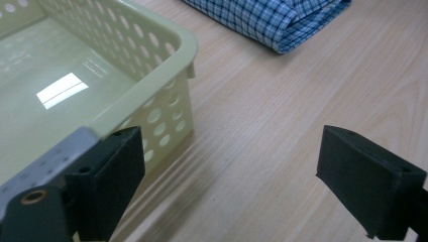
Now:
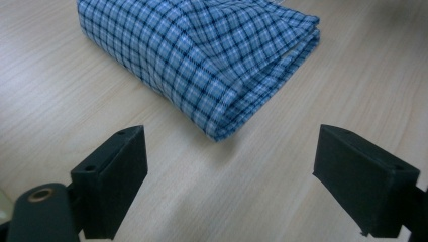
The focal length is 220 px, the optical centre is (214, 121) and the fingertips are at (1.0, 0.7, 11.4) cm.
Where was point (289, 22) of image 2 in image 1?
out of view
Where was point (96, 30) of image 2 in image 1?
out of view
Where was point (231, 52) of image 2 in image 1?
out of view
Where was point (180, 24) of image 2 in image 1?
out of view
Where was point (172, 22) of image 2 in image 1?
out of view
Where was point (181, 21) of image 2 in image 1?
out of view
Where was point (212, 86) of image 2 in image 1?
[281, 7]
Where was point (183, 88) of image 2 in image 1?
[259, 11]
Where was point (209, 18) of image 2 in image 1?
out of view
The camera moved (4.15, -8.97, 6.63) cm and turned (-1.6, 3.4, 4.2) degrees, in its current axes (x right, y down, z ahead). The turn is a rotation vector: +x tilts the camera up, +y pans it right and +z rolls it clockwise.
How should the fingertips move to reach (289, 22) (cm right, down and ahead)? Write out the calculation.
Match in image 1: out of view, so can't triangulate
Depth by eye ≈ 19.7 cm
Right of the camera = (x - centre x) * depth / focal length = (289 - 214) * 19.7 / 220 = 6.7 cm
Down from the camera = (y - centre y) * depth / focal length = (22 - 121) * 19.7 / 220 = -8.9 cm
Offset = (right, down, depth) - fingertips = (6.7, -8.9, 19.7) - (1.0, 0.7, 11.4) = (5.7, -9.6, 8.3) cm
Is that point where the fingertips would close? no
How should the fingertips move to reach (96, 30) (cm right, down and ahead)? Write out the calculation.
Match in image 1: out of view, so can't triangulate
Depth by eye ≈ 18.5 cm
Right of the camera = (x - centre x) * depth / focal length = (96 - 214) * 18.5 / 220 = -9.9 cm
Down from the camera = (y - centre y) * depth / focal length = (30 - 121) * 18.5 / 220 = -7.7 cm
Offset = (right, down, depth) - fingertips = (-9.9, -7.7, 18.5) - (1.0, 0.7, 11.4) = (-10.9, -8.4, 7.1) cm
Is that point where the fingertips would close? no
